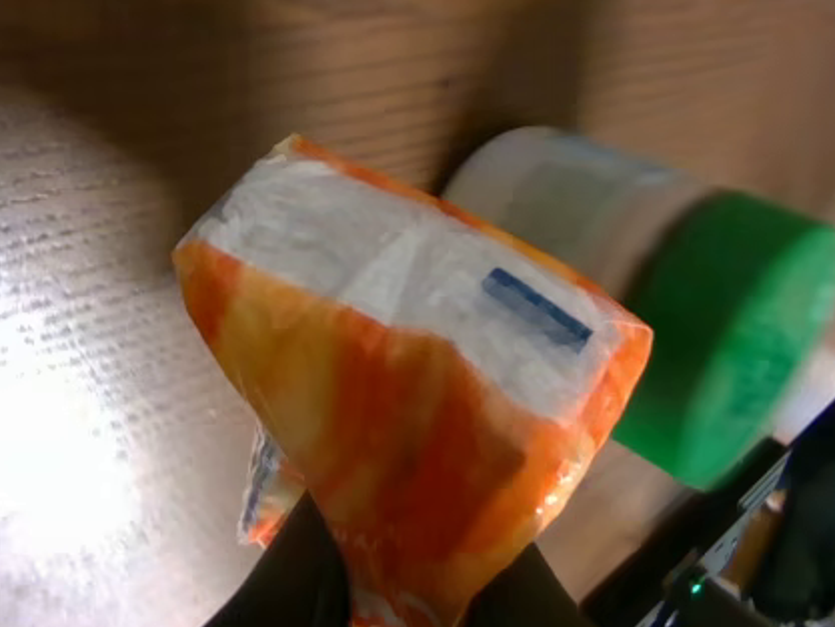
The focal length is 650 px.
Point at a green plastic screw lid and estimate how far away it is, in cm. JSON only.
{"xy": [737, 289], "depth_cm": 12.7}
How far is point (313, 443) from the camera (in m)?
0.076
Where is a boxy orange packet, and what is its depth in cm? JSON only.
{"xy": [431, 359], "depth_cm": 7.3}
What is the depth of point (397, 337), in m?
0.075
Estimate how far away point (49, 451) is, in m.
0.136
